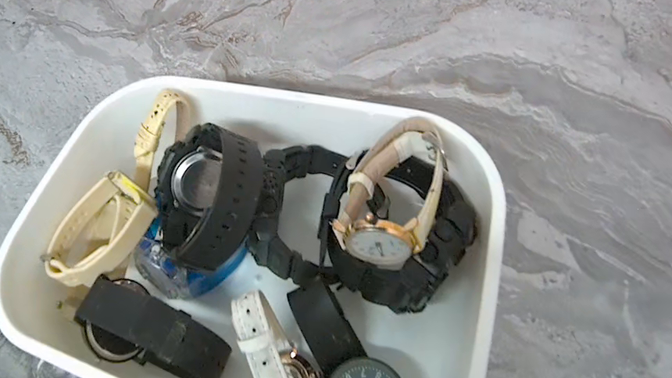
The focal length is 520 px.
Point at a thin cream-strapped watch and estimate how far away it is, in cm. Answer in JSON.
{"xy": [375, 239], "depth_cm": 23.7}
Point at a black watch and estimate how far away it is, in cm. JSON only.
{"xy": [402, 288], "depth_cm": 24.7}
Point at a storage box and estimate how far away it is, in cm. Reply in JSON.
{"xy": [433, 343], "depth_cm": 26.0}
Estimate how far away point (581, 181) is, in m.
0.298
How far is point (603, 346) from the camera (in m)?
0.249
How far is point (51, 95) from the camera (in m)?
0.473
